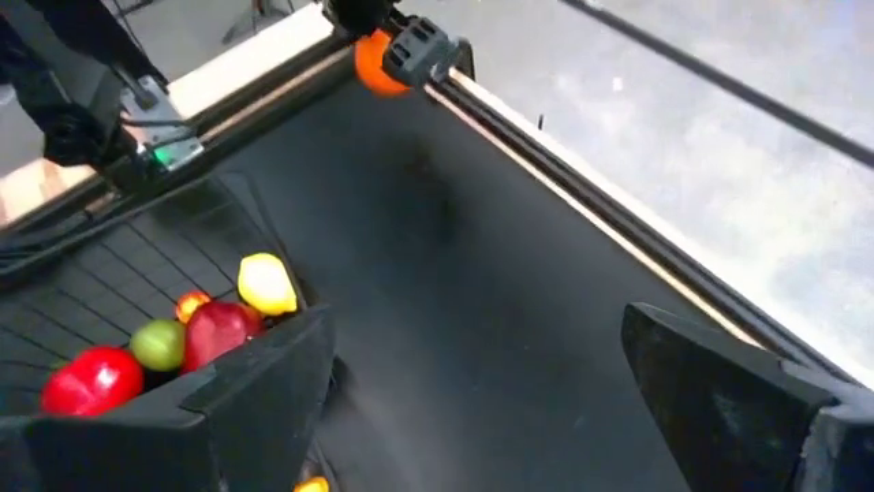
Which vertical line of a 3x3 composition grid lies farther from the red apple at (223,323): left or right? Right
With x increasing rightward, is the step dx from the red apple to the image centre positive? Yes
